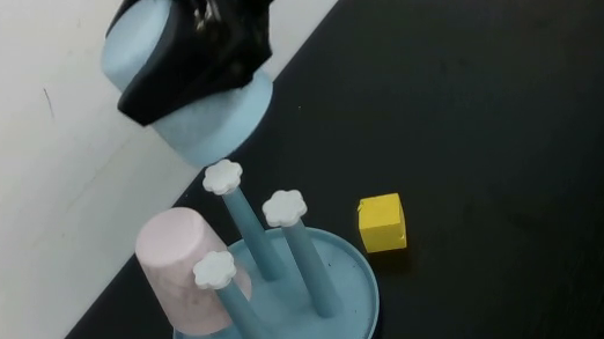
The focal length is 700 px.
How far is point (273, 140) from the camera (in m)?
0.819
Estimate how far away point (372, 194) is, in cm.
70.5
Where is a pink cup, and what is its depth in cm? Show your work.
Pixel: (177, 237)
Endpoints: (162, 213), (220, 329)
Size in the image = √((220 − 162)² + (329 − 213)²) = 130 px
Actual size ≈ 10.5 cm
Distance = focal length × actual size ÷ size in the image = 700 × 10.5 ÷ 130 = 56.5 cm
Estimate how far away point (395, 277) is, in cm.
62.6
